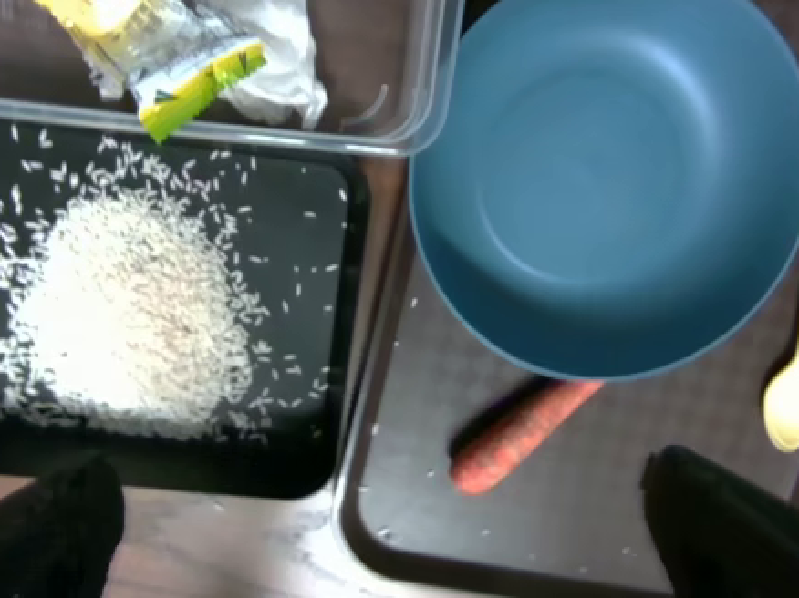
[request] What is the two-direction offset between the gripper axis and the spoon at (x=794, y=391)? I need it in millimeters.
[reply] right: 252, down: 150
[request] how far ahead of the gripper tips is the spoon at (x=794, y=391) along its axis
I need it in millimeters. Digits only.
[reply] 217
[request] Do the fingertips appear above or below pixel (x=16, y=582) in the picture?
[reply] above
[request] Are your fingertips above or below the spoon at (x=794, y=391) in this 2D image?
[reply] below
